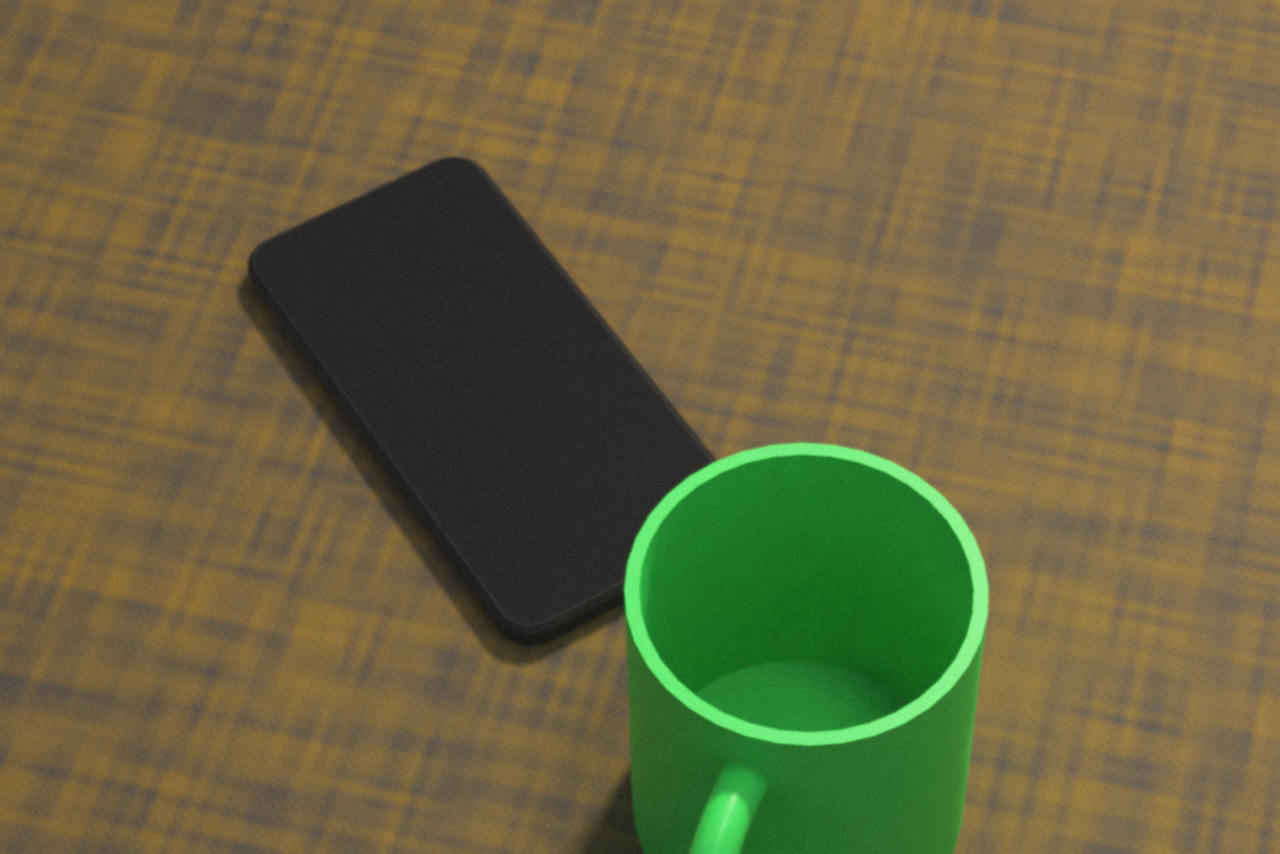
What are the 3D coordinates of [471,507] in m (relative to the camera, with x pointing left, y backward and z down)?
(0.041, -0.796, 0.020)

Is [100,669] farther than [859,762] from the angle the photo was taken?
Yes

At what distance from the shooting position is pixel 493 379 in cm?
81.9

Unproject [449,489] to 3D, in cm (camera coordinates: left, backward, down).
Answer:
(4.7, -79.9, 1.5)

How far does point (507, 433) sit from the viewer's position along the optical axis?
0.809 meters

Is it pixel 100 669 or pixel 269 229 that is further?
pixel 269 229

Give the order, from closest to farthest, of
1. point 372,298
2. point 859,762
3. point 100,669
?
point 859,762
point 100,669
point 372,298

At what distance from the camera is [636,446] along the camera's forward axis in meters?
0.806

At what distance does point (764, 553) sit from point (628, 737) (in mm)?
62

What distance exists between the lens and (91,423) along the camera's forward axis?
82.4 centimetres

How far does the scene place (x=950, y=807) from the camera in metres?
0.719

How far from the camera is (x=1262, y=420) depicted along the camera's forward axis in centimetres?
81.8

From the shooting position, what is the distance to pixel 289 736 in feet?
2.518

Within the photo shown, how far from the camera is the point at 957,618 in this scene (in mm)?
711

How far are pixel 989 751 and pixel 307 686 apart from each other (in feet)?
0.530

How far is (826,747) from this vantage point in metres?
0.664

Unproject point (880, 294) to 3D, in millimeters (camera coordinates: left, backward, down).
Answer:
(-62, -844, -34)

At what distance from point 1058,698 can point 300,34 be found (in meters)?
0.290

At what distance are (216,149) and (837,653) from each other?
0.764 feet

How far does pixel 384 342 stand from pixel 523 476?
56 millimetres

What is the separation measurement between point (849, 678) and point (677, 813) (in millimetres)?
78

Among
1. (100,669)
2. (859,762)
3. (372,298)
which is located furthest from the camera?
(372,298)
